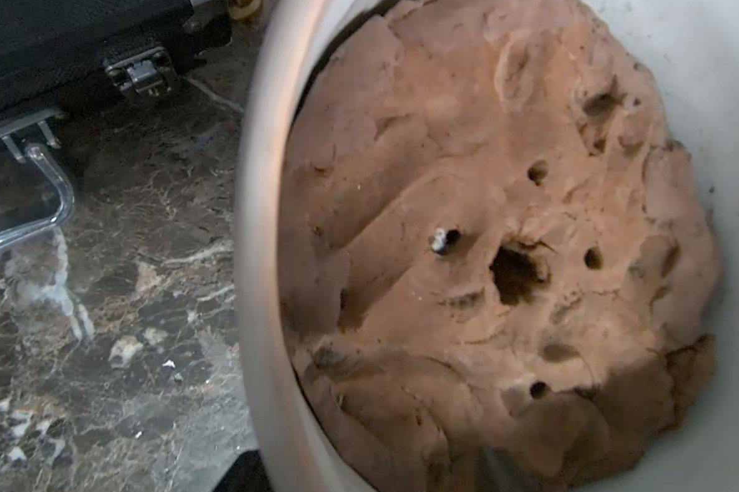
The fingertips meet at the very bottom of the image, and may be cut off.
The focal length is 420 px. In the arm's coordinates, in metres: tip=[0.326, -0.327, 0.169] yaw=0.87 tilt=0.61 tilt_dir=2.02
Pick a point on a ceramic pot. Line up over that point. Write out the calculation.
Ceramic pot: pixel (251, 255)
Where the gripper would land: (301, 346)
Offset right in the picture ~ -0.027 m
Offset up in the picture ~ 0.044 m
Picture right, in the arm's axes = (cos(yaw), sin(yaw)) = (cos(0.87), sin(0.87)) = (0.645, 0.764)
Picture up, in the arm's axes = (-sin(yaw), cos(yaw)) = (-0.764, 0.645)
Move = offset right * picture right + offset up * picture up = -0.027 * (0.645, 0.764) + 0.044 * (-0.764, 0.645) = (-0.051, 0.008) m
Goal = tip + move = (0.326, -0.327) + (-0.051, 0.008) = (0.275, -0.319) m
Length of the move = sqrt((-0.051)**2 + 0.008**2) = 0.052 m
Lined up to begin with (within 0.02 m)? 0.052 >= 0.02, so no
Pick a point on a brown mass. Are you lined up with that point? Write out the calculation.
Brown mass: pixel (497, 158)
Where the gripper would land: (301, 346)
Offset right in the picture ~ 0.045 m
Offset up in the picture ~ 0.073 m
Picture right, in the arm's axes = (cos(yaw), sin(yaw)) = (cos(0.87), sin(0.87)) = (0.645, 0.764)
Picture up, in the arm's axes = (-sin(yaw), cos(yaw)) = (-0.764, 0.645)
Move = offset right * picture right + offset up * picture up = 0.045 * (0.645, 0.764) + 0.073 * (-0.764, 0.645) = (-0.027, 0.081) m
Goal = tip + move = (0.326, -0.327) + (-0.027, 0.081) = (0.299, -0.246) m
Length of the move = sqrt((-0.027)**2 + 0.081**2) = 0.085 m
Lined up (within 0.02 m)? 0.085 >= 0.02, so no
